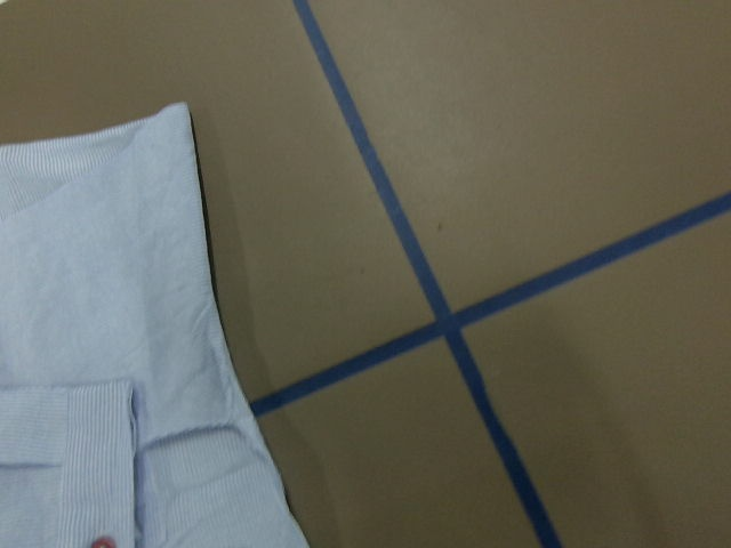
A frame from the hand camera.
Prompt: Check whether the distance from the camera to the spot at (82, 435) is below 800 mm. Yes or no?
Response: yes

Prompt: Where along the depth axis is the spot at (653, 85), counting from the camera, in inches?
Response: About 12.5 in.

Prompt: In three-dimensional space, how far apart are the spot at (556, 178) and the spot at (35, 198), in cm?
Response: 36.0 cm

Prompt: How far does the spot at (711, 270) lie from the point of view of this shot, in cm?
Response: It's about 28.6 cm away.

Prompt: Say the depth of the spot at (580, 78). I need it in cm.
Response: About 32.7 cm.

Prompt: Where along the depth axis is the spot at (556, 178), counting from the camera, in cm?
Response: I'd estimate 31.5 cm.

